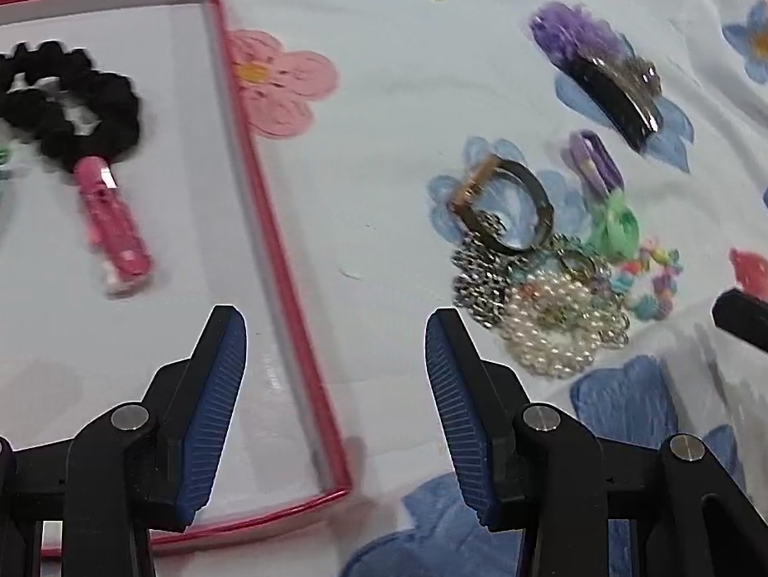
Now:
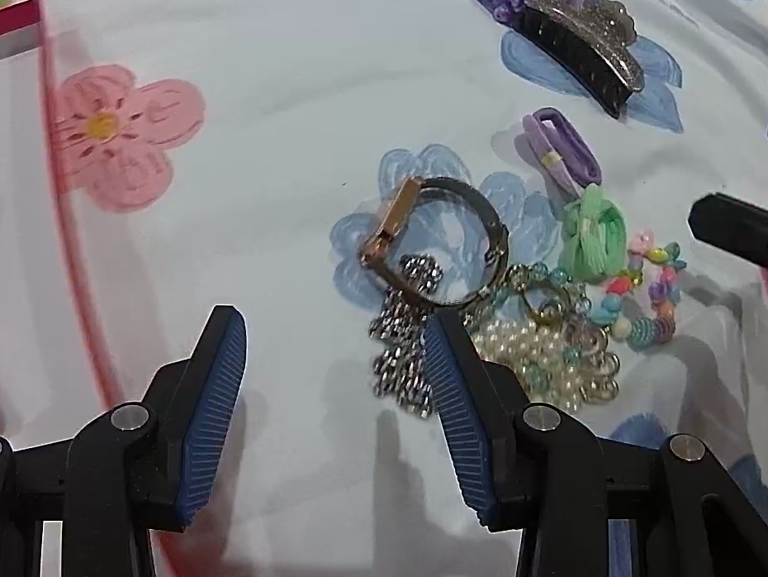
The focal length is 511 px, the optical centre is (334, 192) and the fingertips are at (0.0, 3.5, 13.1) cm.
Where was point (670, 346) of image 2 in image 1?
[667, 322]
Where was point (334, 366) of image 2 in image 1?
[427, 277]
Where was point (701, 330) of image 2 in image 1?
[692, 316]
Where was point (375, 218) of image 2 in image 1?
[458, 182]
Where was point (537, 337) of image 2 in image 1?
[572, 286]
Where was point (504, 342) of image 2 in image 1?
[548, 284]
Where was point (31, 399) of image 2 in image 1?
[186, 268]
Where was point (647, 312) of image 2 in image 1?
[651, 294]
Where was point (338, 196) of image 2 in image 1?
[434, 160]
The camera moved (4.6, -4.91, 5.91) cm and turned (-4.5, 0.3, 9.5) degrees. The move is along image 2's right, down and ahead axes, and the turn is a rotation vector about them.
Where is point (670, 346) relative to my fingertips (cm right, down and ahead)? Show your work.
Match in image 1: (667, 322)
Lens distortion: too large to triangulate
Estimated depth ≈ 19.4 cm
Right of the camera ≈ 15.8 cm
Down from the camera ≈ 7.3 cm
From the fingertips = (right, down, depth) - fingertips = (15.8, 7.3, 19.4) - (0.0, 3.5, 13.1) = (15.8, 3.8, 6.3) cm
Between the fingers? no
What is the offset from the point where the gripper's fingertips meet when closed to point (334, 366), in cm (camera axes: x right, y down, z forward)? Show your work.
Match in image 1: (427, 277)
Lens distortion: small
Without the rotation = (427, 277) rotated by (4.5, -0.3, -9.5) degrees = (433, 220)
Disparity in y = 220 - 366 = -146 px
Pixels from centre = 220 - 192 = 28 px
Depth = (focal length × move down - pixels from centre × move ahead) / disparity = (511 × (-4.91) - 28 × 5.91) / (-146) = (-2509.01 - 165.48) / (-146) = -2674.49 / (-146) = 18.3 cm
Right of the camera ≈ 0.0 cm
Down from the camera ≈ 6.5 cm
From the fingertips = (right, down, depth) - fingertips = (0.0, 6.5, 18.3) - (0.0, 3.5, 13.1) = (0.0, 3.0, 5.2) cm
Between the fingers? no
